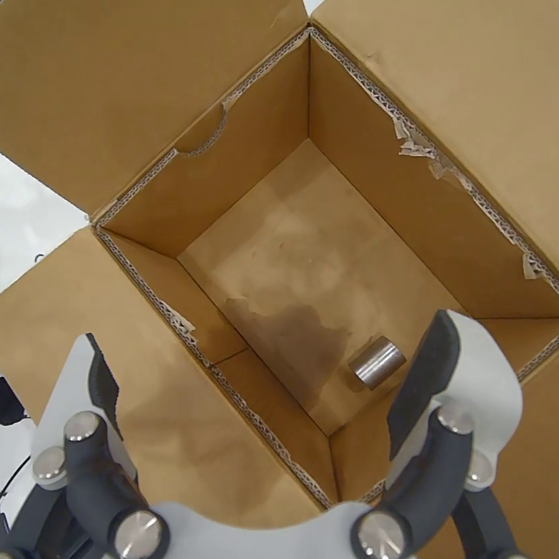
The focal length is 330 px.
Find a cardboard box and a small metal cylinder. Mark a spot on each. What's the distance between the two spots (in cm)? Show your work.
Cardboard box: pixel (286, 191), depth ≈ 40.0 cm
Small metal cylinder: pixel (380, 359), depth ≈ 35.1 cm
Gap in the image plane ≈ 22.0 cm
Depth gap = 40.0 − 35.1 = 4.9 cm
Total distance = √(gap in the image plane² + depth gap²) = √(22.0² + 4.9²) = 22.5 cm
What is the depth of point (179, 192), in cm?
30.8
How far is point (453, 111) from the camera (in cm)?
22.7
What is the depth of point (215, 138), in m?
0.282
